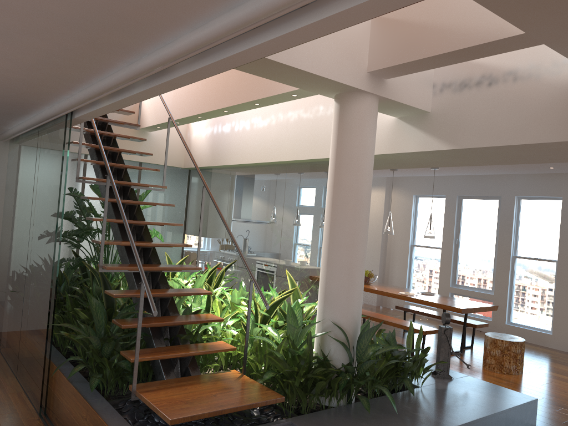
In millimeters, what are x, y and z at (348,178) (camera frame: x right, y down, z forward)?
(458, -242, 3489)

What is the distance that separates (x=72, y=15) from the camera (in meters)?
1.91

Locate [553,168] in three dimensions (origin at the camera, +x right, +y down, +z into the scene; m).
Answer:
(3.29, -0.55, 6.02)

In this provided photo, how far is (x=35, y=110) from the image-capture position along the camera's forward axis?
3990 mm

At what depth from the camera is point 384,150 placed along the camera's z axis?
14.0 feet

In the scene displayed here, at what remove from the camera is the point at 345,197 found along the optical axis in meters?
3.49

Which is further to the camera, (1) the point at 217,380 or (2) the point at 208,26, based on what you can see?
(1) the point at 217,380

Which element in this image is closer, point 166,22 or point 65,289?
point 166,22

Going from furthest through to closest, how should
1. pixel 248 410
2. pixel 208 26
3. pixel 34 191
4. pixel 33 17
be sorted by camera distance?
pixel 34 191, pixel 248 410, pixel 33 17, pixel 208 26

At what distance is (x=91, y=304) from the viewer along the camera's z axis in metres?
3.47

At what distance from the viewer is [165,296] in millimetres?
3602

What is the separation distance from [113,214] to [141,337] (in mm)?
1146

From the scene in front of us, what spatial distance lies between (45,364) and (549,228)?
734 centimetres

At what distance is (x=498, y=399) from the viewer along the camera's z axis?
3.82 m

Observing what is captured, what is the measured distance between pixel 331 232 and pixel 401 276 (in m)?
6.76

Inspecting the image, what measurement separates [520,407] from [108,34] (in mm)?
3776

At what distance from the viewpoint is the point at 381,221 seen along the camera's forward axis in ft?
33.5

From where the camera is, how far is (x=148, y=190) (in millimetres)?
5756

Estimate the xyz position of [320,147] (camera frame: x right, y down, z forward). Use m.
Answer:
(0.36, -0.66, 4.93)

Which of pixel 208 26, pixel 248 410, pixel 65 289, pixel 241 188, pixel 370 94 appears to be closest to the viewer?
pixel 208 26

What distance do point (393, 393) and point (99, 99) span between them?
3.08 m

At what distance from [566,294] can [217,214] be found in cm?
537

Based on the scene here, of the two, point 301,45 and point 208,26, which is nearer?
point 208,26
